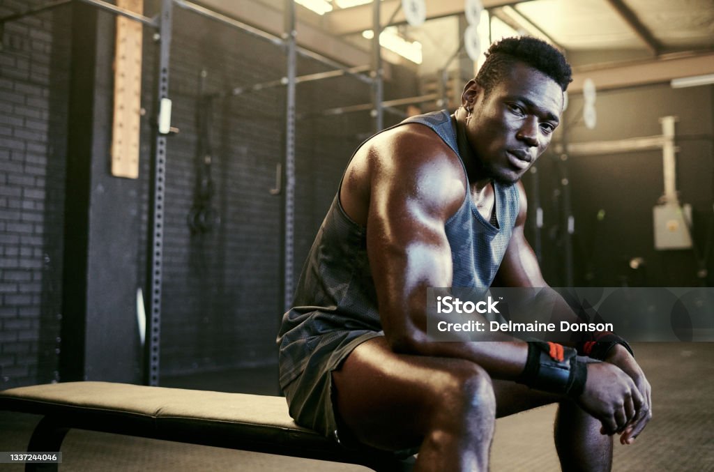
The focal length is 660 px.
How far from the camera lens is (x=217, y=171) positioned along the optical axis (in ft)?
18.4

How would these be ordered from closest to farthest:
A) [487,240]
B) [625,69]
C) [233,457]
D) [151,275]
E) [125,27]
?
[487,240] → [233,457] → [151,275] → [125,27] → [625,69]

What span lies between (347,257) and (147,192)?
3950 millimetres

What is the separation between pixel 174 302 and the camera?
17.1 ft

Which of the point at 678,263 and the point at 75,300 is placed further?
the point at 678,263

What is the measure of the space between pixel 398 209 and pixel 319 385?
37cm

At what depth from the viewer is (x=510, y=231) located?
1.59 meters

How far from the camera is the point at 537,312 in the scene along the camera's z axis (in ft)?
5.48

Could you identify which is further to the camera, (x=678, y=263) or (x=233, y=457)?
(x=678, y=263)

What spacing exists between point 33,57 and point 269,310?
2.94m

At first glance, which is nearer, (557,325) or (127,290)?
(557,325)

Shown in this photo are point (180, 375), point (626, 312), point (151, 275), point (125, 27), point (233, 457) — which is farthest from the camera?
point (626, 312)

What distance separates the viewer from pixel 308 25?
6.71 meters

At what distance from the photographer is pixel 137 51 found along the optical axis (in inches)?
173

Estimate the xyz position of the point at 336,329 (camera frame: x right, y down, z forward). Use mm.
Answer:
(-42, 192, 1356)

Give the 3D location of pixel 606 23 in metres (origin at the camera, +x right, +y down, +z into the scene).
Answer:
(3.21, -2.73, 8.48)

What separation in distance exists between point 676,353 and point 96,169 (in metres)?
5.58

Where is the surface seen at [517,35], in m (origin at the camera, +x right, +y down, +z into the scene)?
(0.37, -0.46, 1.51)

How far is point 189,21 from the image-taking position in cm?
546

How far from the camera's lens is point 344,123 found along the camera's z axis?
7.19m

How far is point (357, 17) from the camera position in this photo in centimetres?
717

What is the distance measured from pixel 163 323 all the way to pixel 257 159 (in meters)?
1.79

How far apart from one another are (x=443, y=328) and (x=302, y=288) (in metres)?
0.43
